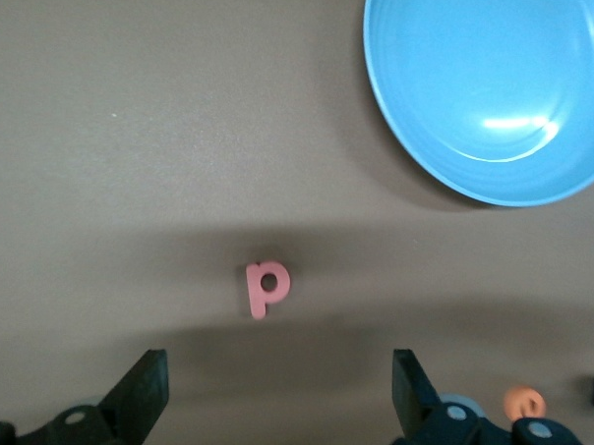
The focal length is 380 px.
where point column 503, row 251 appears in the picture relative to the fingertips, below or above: above
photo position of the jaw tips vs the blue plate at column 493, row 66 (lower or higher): lower
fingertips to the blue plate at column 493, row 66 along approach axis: 10 centimeters
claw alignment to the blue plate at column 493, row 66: 13 centimeters right, 15 centimeters up
